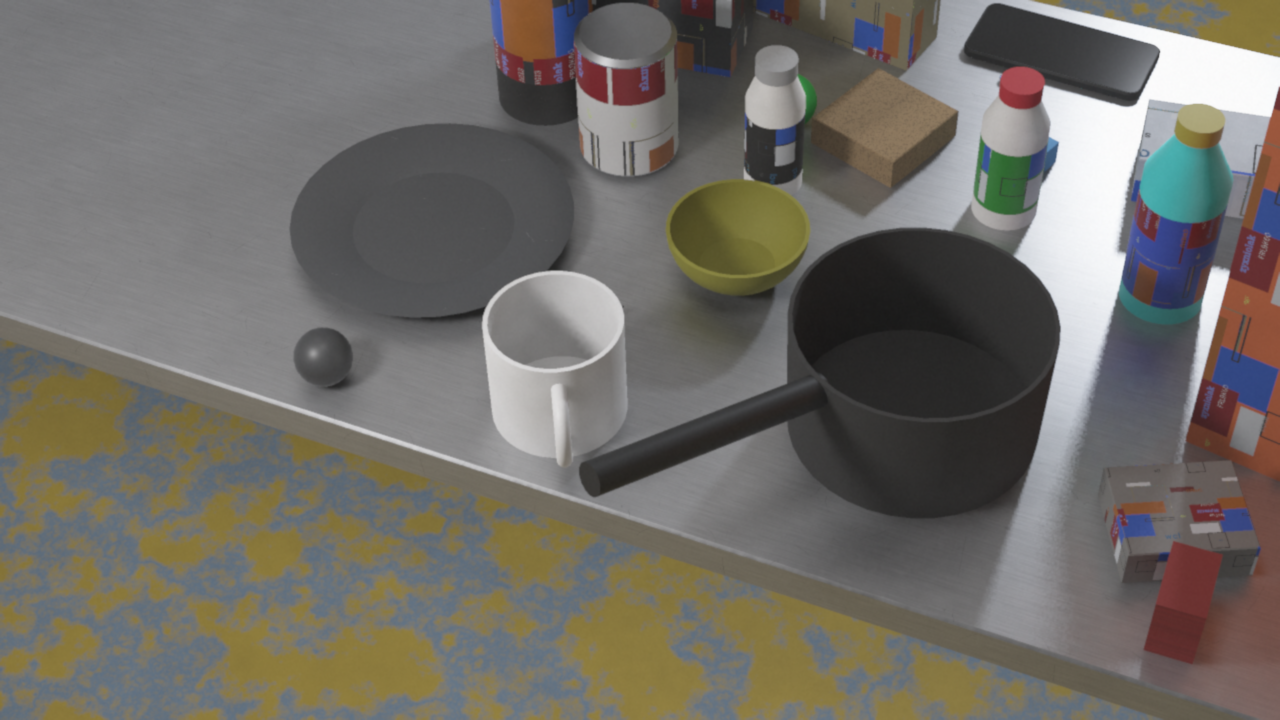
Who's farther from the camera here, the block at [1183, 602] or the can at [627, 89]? can
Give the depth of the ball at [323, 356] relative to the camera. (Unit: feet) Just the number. 4.4
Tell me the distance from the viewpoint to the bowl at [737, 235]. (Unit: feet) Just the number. 4.8
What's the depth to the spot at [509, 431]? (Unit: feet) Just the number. 4.4
